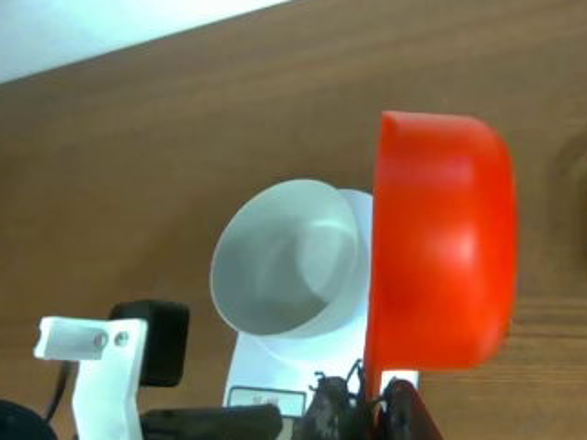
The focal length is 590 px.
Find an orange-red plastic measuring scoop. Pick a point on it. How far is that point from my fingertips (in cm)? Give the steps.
Where the fingertips would meet: pixel (375, 408), depth: about 9.5 cm
Orange-red plastic measuring scoop: pixel (444, 180), depth: about 9.6 cm
Forward = object depth - fingertip depth = 9.6 - 9.5 = 0.1 cm
Right of the fingertips: about 1.1 cm
Down from the fingertips: about -3.7 cm
Total distance = sqrt(forward^2 + right^2 + down^2) = sqrt(0.1^2 + 1.1^2 + (-3.7)^2) = 3.9 cm
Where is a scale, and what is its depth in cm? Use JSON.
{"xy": [275, 368], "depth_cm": 44.6}
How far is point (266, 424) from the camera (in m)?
0.352
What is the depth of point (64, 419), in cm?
53.7
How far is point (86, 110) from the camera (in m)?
0.769
